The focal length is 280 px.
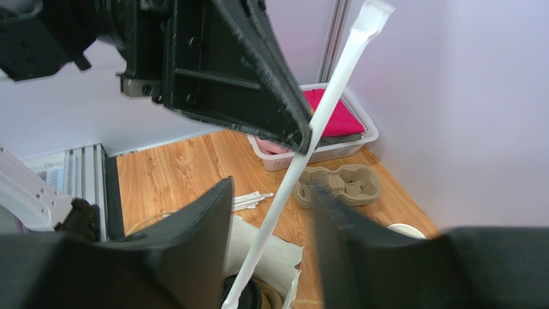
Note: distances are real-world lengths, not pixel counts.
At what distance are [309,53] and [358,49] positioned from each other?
2.646 ft

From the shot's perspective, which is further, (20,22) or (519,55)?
(519,55)

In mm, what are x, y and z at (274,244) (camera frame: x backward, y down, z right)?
(-384, 126, 5)

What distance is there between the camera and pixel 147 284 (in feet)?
0.18

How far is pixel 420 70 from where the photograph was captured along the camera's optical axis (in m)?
0.62

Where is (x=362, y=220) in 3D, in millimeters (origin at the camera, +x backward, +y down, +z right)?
(-88, 22, 29)

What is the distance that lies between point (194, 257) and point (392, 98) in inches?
29.22

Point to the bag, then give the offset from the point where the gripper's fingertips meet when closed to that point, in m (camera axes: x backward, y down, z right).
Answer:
(279, 255), offset (-0.260, 0.134, 0.013)

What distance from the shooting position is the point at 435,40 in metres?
0.57

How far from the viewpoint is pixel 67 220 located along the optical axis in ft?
1.62

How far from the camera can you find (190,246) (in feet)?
0.25

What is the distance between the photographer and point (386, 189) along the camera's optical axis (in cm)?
75.9

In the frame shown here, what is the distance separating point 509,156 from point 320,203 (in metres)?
0.57

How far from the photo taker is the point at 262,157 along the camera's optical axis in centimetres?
66.8

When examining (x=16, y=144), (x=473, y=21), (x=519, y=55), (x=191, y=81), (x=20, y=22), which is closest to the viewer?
(x=191, y=81)

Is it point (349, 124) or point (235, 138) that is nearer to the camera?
point (349, 124)

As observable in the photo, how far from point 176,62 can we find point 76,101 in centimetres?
70.6

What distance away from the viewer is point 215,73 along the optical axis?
0.488 feet
